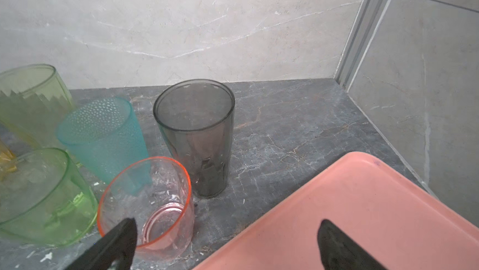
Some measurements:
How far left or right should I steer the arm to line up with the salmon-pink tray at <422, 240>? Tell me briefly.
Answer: Estimate: 23.4 cm to the right.
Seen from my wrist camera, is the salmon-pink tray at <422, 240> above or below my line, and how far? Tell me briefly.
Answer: Looks like 12.9 cm down.
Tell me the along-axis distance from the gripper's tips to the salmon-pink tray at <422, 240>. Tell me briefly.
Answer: 7.2 cm.
